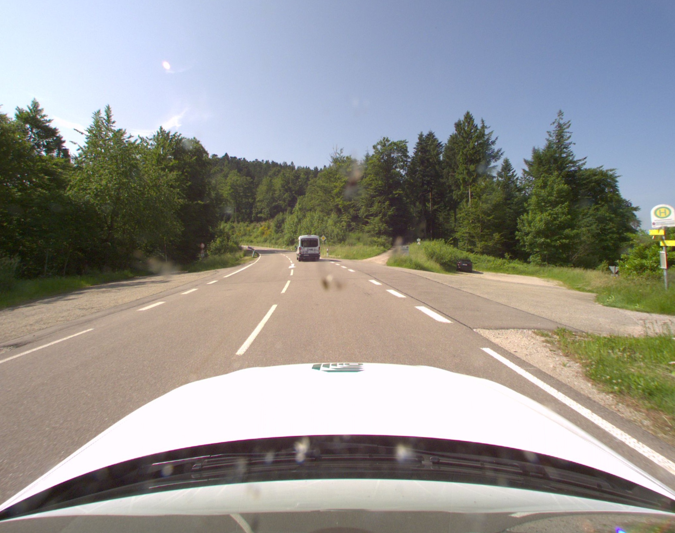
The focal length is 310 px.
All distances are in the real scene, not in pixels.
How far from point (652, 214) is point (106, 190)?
33442mm

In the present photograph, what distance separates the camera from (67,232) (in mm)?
24327

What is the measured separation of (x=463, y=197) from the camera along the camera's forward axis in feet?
173

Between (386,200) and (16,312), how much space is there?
57.0 m

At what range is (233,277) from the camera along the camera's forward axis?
16.7 metres

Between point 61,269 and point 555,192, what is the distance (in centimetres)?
5551

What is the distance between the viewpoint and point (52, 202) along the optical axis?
22.6 m

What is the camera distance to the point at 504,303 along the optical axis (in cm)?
868

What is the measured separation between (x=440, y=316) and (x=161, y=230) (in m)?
33.0

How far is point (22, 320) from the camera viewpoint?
28.4 feet

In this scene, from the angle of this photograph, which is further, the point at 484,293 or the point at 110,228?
the point at 110,228

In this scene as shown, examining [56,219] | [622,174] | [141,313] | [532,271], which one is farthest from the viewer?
[622,174]

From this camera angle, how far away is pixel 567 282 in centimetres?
3154

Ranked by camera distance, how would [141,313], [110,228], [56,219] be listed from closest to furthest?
[141,313] < [56,219] < [110,228]

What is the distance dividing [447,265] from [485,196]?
16.0 metres

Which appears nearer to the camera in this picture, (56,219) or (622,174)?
(56,219)

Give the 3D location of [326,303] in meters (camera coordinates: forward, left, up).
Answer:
(8.30, 0.31, -0.93)

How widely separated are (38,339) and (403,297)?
810 cm

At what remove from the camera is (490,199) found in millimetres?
47816

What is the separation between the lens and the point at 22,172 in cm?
2439

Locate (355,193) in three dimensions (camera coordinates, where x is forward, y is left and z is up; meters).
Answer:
(68.96, -3.89, 16.04)

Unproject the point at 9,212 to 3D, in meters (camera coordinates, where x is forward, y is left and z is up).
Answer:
(22.62, 24.24, 3.90)

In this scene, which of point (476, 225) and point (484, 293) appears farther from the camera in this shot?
point (476, 225)
